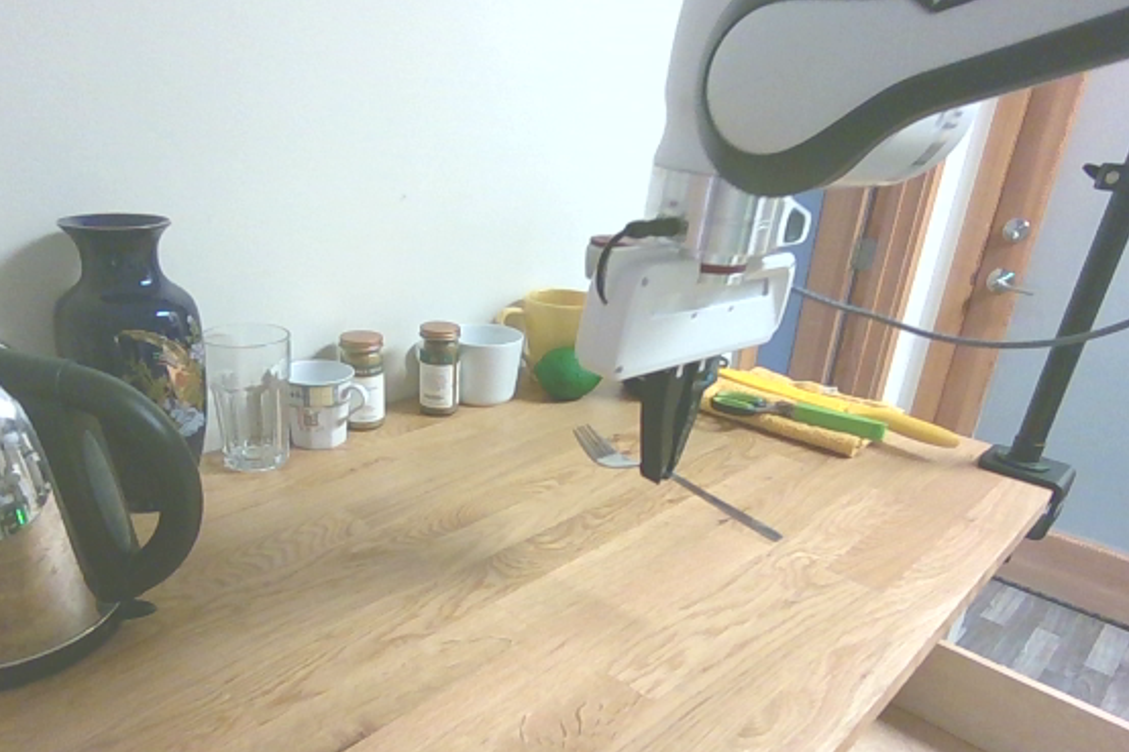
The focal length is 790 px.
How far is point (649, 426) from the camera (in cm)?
60.0
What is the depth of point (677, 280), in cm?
51.5
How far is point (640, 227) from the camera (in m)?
0.493
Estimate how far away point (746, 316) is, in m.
0.587
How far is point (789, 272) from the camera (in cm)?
59.2
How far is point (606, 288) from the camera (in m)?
0.494
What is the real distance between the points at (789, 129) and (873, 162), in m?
0.065
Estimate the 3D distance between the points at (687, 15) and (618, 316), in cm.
18.4
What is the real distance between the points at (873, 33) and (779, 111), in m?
0.046
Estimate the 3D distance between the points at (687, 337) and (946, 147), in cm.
18.1
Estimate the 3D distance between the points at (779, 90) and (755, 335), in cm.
26.2
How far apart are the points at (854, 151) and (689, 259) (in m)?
0.153
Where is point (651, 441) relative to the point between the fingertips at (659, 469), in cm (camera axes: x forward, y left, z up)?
-1.7, 1.0, 2.2
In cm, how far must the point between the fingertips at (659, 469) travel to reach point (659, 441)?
3.3
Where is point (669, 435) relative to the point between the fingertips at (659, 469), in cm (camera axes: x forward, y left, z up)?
-2.9, -0.1, 2.6
